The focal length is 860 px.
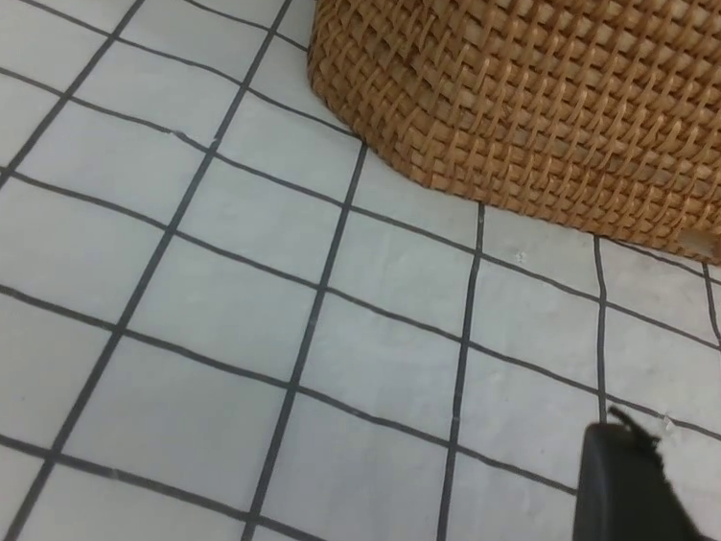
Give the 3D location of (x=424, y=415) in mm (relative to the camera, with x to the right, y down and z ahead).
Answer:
(18, 40, 240)

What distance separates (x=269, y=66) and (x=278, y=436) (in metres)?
0.158

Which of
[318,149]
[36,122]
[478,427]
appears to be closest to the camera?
[478,427]

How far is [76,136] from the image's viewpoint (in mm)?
267

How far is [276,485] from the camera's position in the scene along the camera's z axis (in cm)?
21.1

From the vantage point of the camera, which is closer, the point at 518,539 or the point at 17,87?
the point at 518,539

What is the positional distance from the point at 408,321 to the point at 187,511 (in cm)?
9.1

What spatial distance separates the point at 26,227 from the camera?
0.238 metres

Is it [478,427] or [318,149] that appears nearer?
[478,427]

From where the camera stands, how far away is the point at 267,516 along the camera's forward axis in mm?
205

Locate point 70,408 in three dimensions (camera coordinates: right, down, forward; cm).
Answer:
(-6.8, 3.3, 20.7)

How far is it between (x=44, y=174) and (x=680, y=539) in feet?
0.707

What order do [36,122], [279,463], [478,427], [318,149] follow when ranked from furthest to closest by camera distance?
[318,149]
[36,122]
[478,427]
[279,463]

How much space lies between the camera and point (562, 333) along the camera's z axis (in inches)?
11.08

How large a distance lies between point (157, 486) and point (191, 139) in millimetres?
124

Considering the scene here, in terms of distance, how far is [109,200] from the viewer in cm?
25.4

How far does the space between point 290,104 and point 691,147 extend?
0.460ft

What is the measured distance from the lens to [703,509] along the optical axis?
25.2 cm

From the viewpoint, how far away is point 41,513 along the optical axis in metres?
0.189

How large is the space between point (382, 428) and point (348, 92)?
0.423ft

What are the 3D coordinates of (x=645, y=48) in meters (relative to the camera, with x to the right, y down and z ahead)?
(0.088, -0.068, 0.265)

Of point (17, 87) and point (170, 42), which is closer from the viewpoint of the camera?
point (17, 87)

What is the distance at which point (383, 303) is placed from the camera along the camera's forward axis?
0.865 feet
